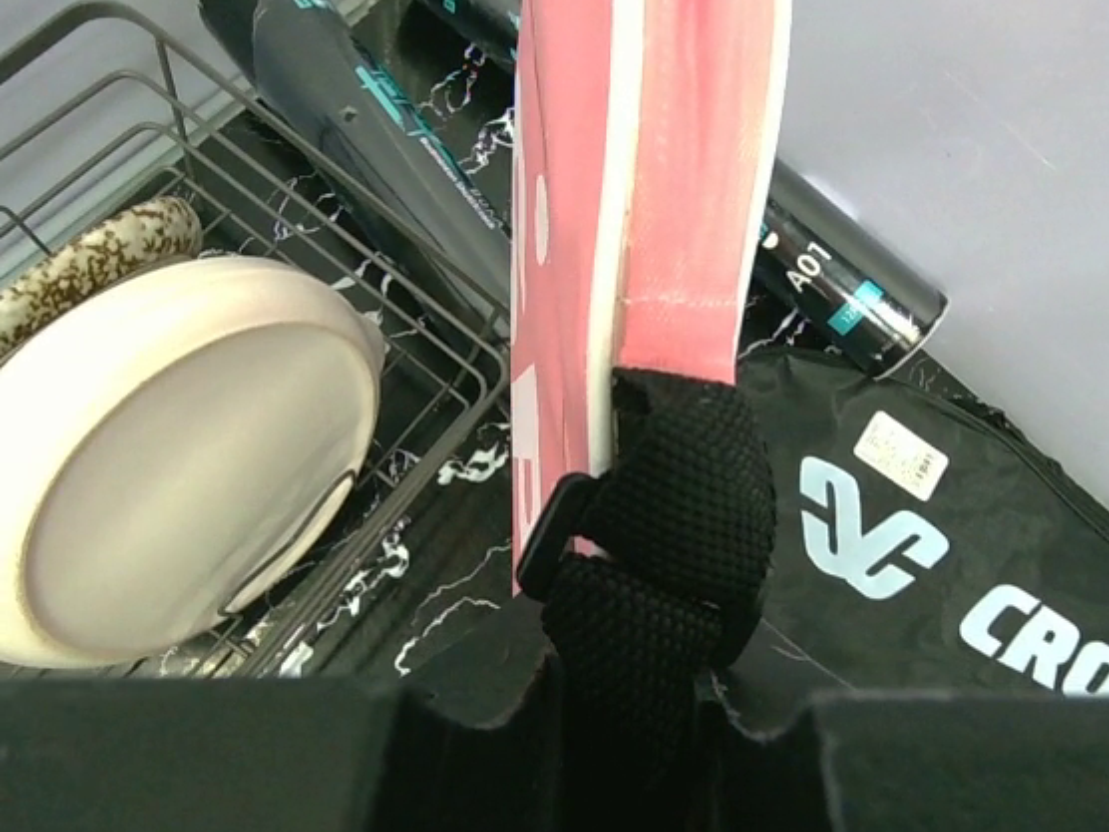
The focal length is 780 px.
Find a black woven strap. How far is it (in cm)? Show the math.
Pixel: (645, 615)
Edge pixels: (578, 706), (739, 394)
Size in pixels = √((739 - 578)² + (706 - 394)²) = 351 px
Actual size ≈ 4.3 cm
Depth = focal length · actual size / size in pixels = 780 · 4.3 / 351 = 9.6 cm
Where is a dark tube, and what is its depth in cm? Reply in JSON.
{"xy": [272, 18], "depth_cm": 41.0}
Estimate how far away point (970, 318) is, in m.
0.494
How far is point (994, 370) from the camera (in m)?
0.517
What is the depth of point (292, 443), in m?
0.336
